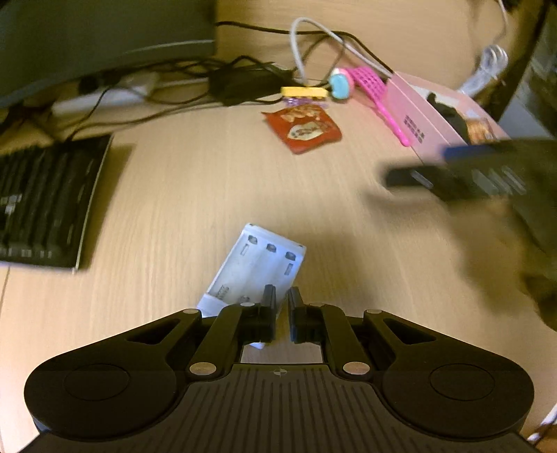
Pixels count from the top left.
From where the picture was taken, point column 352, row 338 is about 0.07 metres away.
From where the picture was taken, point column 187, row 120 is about 0.29 metres away.
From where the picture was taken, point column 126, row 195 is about 0.22 metres away.
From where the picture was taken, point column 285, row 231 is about 0.21 metres away.
